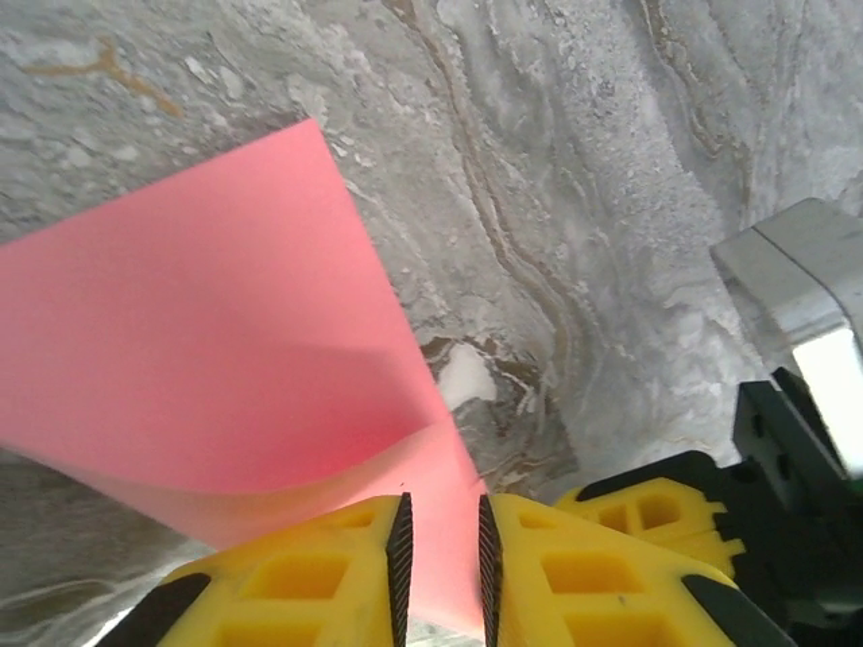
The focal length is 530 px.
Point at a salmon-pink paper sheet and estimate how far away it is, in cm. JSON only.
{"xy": [211, 360], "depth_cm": 9.7}
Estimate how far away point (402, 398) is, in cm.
12.7
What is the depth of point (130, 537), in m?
0.090
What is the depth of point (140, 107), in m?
0.087
